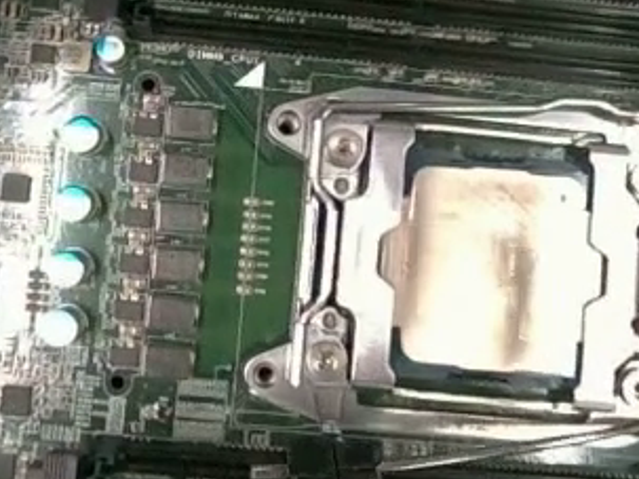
(1) Based on this photo, what's the distance between the cpu cover at <599, 133> and point <146, 214>? Give it in centimetres.
Solution: 10.3 centimeters.
(2) How far does the cpu cover at <599, 133> lie from the point of view of this shot? Give it in centimetres.
Solution: 19.1 centimeters.
(3) Estimate depth: point <427, 142>. Give it in centimetres.
Solution: 18.8 centimeters.
(4) Estimate how far from the lens point <146, 214> is. Give it in centimetres.
Solution: 18.4 centimeters.
(5) What's the range from the camera to point <3, 279>? Give it in centimetres.
Solution: 18.2 centimeters.
